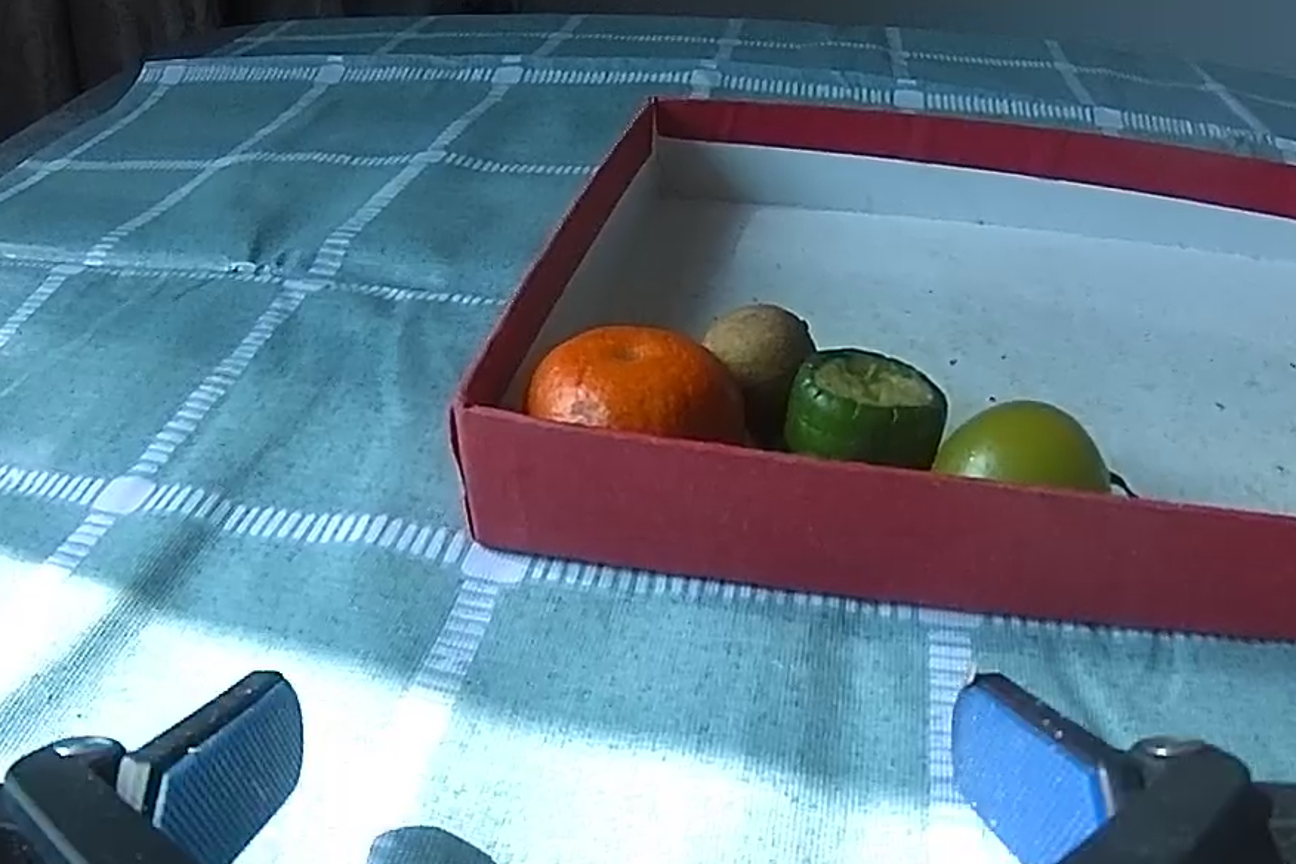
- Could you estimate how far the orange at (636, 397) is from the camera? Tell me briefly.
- Roughly 206 mm from the viewpoint.
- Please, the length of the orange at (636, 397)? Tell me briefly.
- 39 mm, roughly.
